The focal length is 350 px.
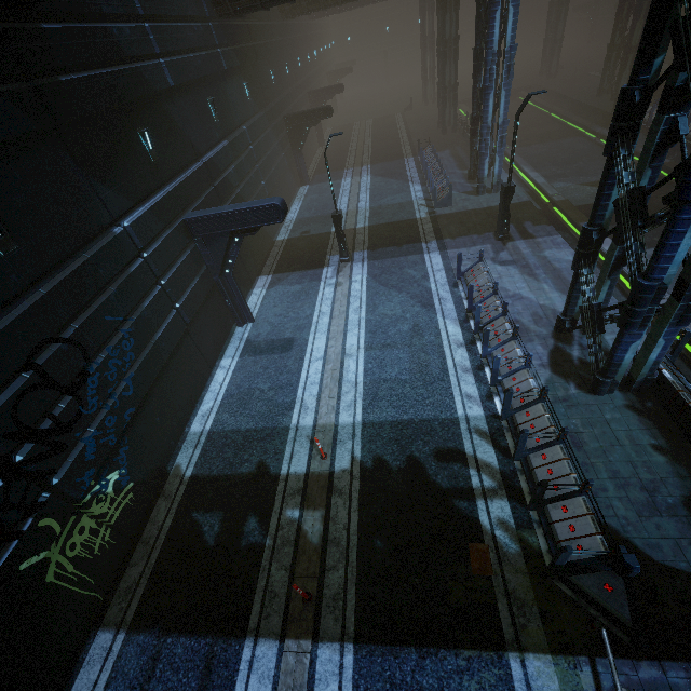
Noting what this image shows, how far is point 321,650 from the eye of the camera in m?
6.72

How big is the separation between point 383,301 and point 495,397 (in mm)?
6275

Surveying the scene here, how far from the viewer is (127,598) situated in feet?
26.3

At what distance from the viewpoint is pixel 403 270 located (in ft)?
52.8

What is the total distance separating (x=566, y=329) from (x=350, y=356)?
7.06m

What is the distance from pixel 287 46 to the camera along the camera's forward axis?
2834cm

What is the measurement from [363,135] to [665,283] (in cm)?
3720

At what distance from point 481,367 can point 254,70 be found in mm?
22247

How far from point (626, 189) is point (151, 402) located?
13107 millimetres

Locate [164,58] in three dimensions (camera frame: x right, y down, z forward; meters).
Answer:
(-6.29, -9.98, 12.02)

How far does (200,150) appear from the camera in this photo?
46.0 feet

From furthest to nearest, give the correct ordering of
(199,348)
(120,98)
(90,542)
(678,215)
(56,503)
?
(199,348) → (120,98) → (90,542) → (56,503) → (678,215)

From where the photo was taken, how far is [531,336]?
457 inches

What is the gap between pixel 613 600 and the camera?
6113 millimetres

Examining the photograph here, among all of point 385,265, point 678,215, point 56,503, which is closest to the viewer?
point 678,215

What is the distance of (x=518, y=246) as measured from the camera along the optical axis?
619 inches

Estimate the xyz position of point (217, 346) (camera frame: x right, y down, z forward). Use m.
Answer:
(-5.15, 0.02, 13.91)

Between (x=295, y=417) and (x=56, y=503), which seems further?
(x=295, y=417)

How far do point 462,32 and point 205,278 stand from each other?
72.7m

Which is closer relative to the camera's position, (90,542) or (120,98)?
(90,542)

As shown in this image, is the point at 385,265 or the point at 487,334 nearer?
the point at 487,334

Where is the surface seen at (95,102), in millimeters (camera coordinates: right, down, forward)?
(-6432, -6265, 8891)

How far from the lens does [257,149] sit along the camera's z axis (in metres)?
19.6
